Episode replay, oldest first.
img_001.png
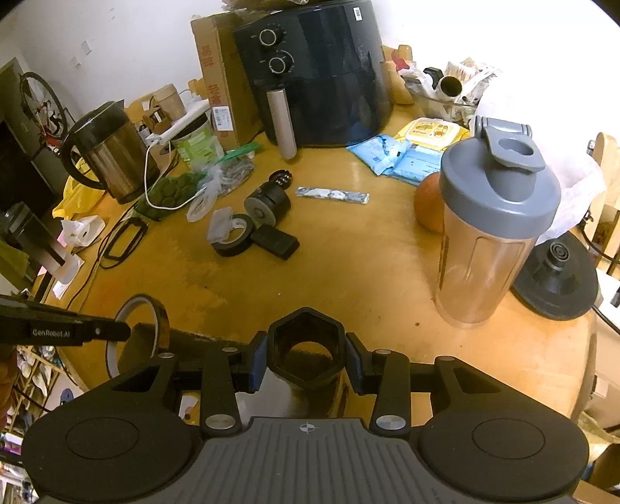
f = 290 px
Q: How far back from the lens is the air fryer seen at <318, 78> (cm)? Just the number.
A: 41.1
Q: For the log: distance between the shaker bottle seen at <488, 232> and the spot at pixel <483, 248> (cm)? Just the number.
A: 2.2
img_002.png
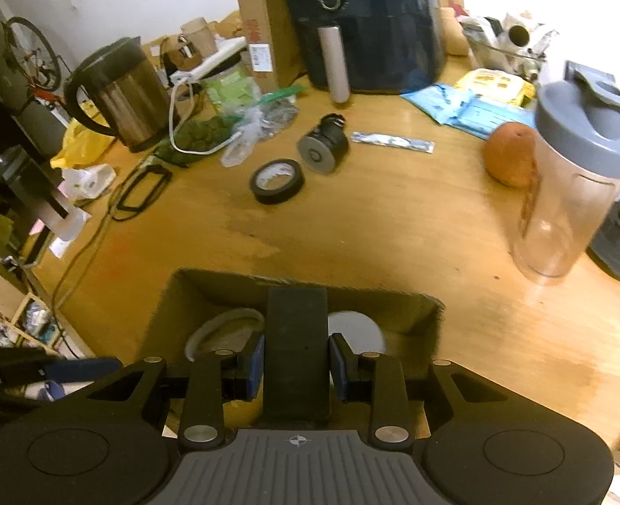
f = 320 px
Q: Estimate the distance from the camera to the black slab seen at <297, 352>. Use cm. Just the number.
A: 12.6
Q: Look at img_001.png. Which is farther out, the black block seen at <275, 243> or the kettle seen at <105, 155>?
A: kettle
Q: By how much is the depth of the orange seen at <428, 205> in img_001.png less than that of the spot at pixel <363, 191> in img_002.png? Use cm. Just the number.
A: 6.8
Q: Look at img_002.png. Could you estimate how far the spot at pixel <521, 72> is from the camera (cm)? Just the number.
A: 38.8
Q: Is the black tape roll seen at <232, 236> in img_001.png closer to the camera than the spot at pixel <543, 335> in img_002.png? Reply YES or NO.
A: NO
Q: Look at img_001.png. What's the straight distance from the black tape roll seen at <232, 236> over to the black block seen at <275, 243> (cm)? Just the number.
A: 8.4
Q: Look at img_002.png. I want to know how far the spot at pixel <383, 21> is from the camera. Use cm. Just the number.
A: 40.2
